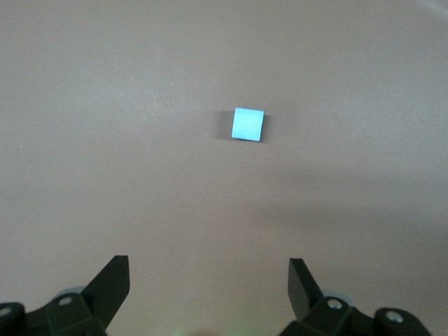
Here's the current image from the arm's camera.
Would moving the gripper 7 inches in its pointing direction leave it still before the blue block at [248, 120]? Yes
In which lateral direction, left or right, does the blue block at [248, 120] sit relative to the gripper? Right
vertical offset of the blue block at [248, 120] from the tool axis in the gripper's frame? 5.1 inches up
